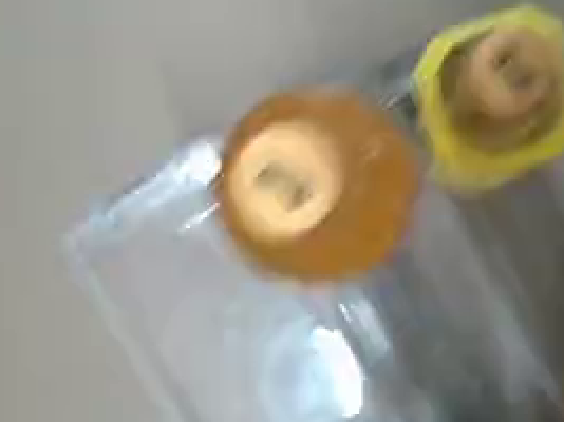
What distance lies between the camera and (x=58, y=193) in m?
0.545

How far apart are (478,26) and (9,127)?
1.097ft

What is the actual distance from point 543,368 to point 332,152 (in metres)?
0.330

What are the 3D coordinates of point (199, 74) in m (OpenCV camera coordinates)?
(-0.050, -0.082, 0.528)

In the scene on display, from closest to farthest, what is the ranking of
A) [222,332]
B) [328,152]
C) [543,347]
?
1. [328,152]
2. [543,347]
3. [222,332]

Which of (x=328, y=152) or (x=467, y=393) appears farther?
(x=467, y=393)

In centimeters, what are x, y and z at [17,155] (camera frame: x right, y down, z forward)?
(-16.9, -3.4, 54.9)

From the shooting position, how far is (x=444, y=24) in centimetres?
50.2

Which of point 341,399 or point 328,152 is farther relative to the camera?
point 341,399

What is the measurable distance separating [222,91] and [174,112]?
3.4cm

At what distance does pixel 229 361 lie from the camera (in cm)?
52.3

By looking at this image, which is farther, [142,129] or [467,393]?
[142,129]

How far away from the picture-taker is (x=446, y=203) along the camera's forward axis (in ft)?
1.633

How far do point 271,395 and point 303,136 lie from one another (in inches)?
13.01

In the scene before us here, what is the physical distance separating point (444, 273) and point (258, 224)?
30.0 centimetres

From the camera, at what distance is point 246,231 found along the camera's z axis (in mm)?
243

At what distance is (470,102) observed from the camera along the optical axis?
0.981ft

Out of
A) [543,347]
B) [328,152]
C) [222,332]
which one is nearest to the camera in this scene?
[328,152]

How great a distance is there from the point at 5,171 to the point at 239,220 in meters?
0.364

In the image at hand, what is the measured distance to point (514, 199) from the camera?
1.620 ft

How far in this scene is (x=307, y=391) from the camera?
51.3 cm

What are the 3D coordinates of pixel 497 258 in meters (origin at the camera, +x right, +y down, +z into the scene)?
(0.131, 0.029, 0.494)

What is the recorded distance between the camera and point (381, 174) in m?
0.263
